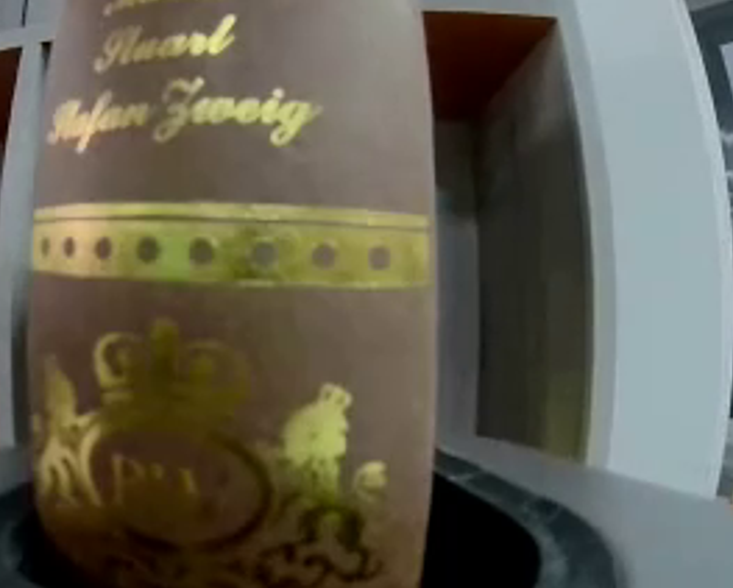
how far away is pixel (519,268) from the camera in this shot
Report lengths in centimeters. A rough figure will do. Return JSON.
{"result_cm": 23}
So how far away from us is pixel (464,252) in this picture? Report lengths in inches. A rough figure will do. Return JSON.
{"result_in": 12}
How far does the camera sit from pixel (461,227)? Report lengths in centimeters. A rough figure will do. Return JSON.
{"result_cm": 29}
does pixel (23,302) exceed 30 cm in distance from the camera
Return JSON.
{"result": false}
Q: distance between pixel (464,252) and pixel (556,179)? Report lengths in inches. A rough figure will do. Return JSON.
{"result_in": 4}
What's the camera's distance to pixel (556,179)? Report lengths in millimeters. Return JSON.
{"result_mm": 185}
